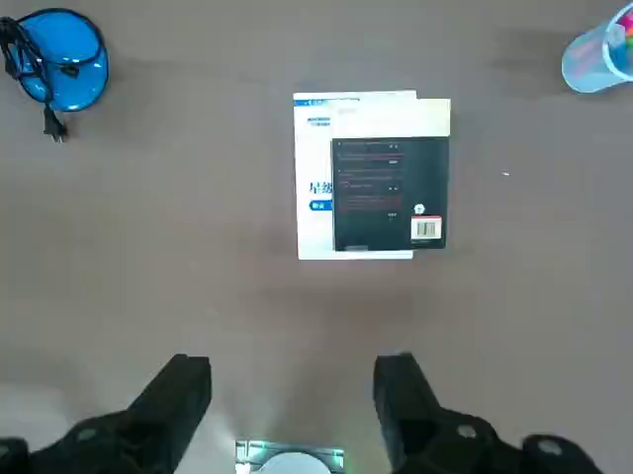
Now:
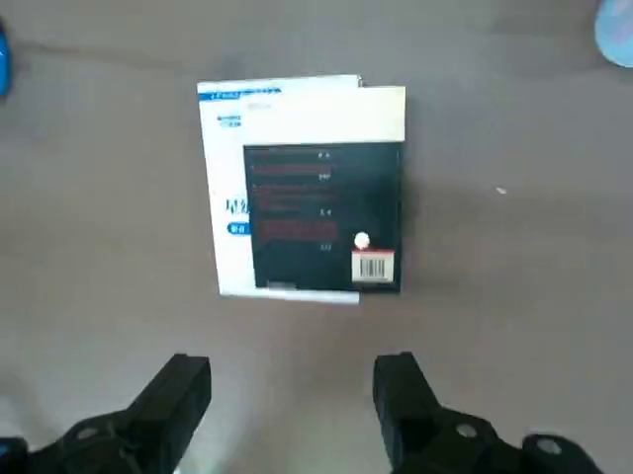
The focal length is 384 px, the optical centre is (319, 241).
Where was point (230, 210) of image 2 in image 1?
[313, 191]
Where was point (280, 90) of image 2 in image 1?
[359, 99]
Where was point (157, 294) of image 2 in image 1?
[229, 271]
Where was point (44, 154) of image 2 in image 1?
[130, 151]
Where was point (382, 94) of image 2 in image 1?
[433, 103]
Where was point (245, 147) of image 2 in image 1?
[334, 140]
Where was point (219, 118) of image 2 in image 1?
[309, 119]
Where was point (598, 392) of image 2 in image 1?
[574, 317]
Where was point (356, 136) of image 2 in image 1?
[417, 133]
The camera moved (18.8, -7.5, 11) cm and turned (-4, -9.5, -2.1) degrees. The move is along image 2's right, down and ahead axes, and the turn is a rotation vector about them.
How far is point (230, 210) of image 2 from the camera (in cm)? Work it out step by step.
Match in image 1: (313, 191)
Lens distortion: small
Without the rotation = (313, 191) rotated by (4, 9.5, 2.1) degrees = (380, 164)
Parallax in x = 380 - 230 = 150 px
Pixels from centre = 380 - 319 = 61 px
Depth = (focal length · move right - pixels from centre · move ahead) / parallax = (384 · 18.8 - 61 · 11) / 150 = (7219.2 - 671) / 150 = 6548.2 / 150 = 43.7 cm
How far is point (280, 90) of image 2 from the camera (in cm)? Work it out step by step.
Match in image 1: (359, 99)
Lens distortion: small
Without the rotation = (359, 99) rotated by (4, 9.5, 2.1) degrees = (433, 65)
Parallax in x = 433 - 280 = 153 px
Pixels from centre = 433 - 319 = 114 px
Depth = (focal length · move right - pixels from centre · move ahead) / parallax = (384 · 18.8 - 114 · 11) / 153 = (7219.2 - 1254) / 153 = 5965.2 / 153 = 39.0 cm
